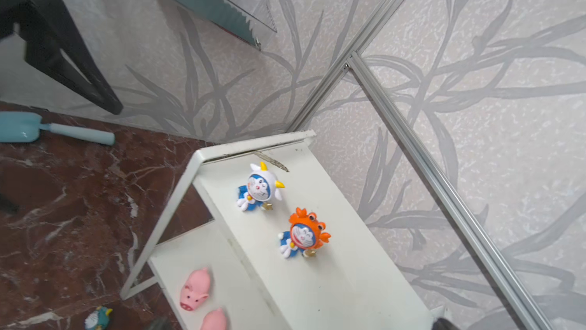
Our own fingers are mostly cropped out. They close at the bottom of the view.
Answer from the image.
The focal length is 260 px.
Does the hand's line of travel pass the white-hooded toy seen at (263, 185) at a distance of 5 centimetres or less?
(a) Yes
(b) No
(a)
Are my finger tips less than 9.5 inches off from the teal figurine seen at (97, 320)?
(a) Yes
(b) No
(b)
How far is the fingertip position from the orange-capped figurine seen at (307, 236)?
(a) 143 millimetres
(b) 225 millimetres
(a)
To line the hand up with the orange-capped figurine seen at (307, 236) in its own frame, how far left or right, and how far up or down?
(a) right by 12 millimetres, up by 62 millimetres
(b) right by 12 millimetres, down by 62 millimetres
(b)
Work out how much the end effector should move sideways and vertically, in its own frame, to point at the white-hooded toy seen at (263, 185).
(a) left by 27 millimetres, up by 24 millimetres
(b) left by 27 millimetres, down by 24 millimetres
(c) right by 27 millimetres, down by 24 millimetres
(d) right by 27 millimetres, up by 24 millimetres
(b)
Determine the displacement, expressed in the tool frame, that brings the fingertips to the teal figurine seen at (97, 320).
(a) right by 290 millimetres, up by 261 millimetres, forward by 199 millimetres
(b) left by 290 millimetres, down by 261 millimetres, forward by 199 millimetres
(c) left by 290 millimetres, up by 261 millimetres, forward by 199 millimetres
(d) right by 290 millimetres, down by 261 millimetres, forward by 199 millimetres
(b)
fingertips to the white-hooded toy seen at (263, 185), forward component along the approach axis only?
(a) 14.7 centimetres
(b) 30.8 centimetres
(a)
